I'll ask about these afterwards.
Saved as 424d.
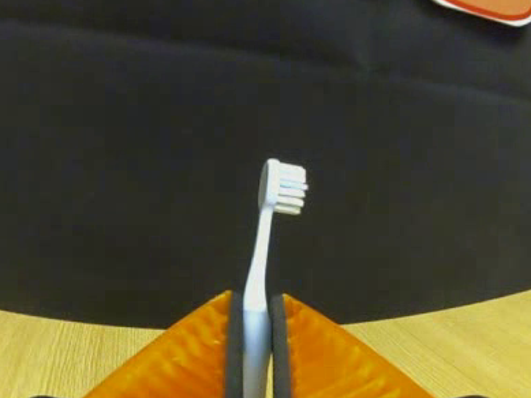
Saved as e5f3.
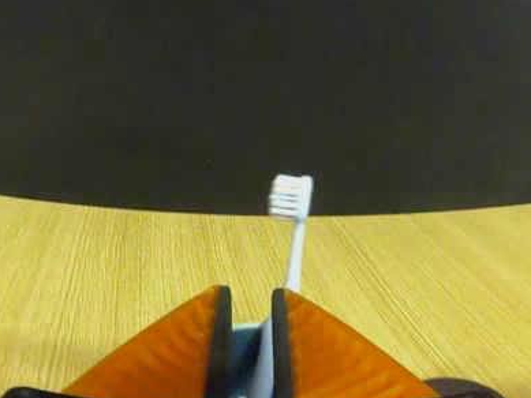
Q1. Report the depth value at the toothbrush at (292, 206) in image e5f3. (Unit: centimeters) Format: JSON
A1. {"result_cm": 19}

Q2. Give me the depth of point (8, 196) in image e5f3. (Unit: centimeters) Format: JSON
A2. {"result_cm": 41}

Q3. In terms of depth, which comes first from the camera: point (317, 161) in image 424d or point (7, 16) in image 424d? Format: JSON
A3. {"result": "point (7, 16) in image 424d"}

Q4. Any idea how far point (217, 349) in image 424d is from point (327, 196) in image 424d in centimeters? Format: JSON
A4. {"result_cm": 31}

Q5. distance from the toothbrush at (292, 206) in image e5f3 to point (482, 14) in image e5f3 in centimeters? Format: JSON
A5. {"result_cm": 34}

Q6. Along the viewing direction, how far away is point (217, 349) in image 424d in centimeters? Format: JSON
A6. {"result_cm": 11}

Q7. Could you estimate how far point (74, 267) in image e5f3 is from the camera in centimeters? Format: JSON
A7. {"result_cm": 35}

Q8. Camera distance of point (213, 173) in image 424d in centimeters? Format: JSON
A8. {"result_cm": 37}

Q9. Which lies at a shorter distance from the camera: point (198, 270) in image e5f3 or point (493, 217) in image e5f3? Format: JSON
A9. {"result": "point (198, 270) in image e5f3"}

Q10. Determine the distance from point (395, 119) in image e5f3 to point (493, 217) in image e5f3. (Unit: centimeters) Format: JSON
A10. {"result_cm": 25}

